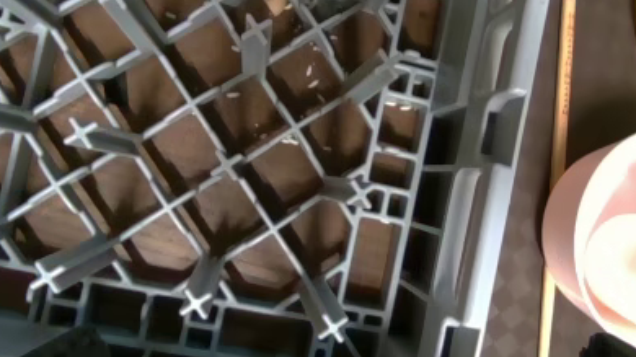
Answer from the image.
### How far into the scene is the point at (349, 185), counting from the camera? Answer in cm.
26.8 cm

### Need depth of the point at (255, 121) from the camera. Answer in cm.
29.3 cm

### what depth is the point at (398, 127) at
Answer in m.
0.298 m

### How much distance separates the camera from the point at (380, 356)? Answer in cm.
28.3 cm

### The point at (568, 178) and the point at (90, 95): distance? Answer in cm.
26.2 cm

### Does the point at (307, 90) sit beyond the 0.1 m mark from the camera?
yes

